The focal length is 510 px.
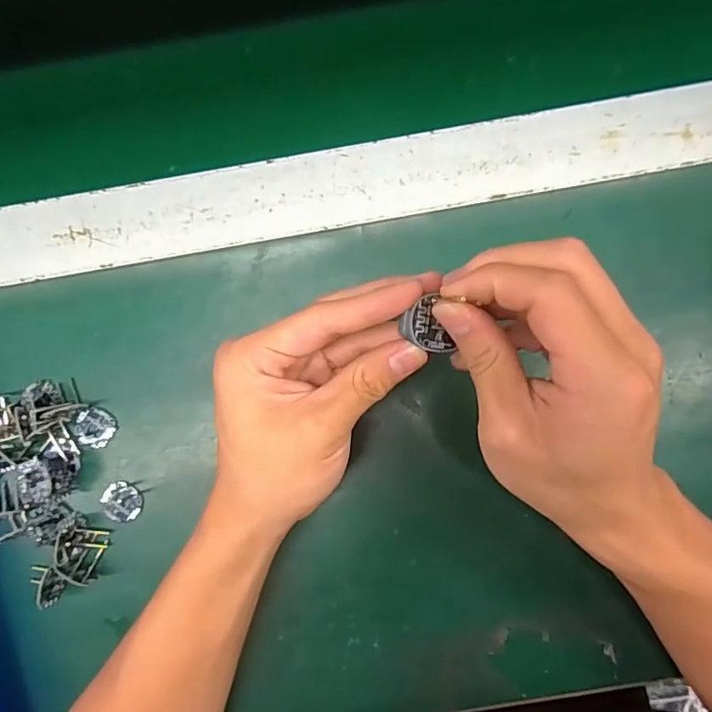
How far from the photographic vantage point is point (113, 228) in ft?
1.047

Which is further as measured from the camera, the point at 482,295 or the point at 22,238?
the point at 22,238

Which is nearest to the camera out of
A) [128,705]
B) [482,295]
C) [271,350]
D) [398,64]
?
[482,295]

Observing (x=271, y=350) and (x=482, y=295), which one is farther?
(x=271, y=350)

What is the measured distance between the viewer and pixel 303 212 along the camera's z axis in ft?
1.038

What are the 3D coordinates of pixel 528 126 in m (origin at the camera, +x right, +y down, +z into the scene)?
(0.107, -0.142, 0.316)

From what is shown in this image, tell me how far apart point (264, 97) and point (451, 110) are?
223mm

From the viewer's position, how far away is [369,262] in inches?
12.53

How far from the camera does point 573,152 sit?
31.5 cm

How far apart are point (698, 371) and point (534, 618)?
0.176 metres

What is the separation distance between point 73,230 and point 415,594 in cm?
30.4

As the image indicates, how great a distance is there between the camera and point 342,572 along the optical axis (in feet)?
0.989

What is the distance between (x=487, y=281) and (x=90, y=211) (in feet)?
0.844

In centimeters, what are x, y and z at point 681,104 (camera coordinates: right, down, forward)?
(20.0, -15.4, 31.4)

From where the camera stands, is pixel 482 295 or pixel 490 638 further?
pixel 490 638

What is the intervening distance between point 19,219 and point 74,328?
7.7 cm

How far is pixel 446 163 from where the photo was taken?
31.5 centimetres

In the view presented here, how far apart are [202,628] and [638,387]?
0.215 meters

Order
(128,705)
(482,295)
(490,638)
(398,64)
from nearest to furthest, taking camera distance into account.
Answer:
(482,295), (128,705), (490,638), (398,64)

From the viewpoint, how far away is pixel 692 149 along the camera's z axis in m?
0.313

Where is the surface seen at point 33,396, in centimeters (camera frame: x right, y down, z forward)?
(-19.5, 2.4, 31.0)

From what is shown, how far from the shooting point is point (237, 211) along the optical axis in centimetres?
31.8

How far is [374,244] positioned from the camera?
31.5cm
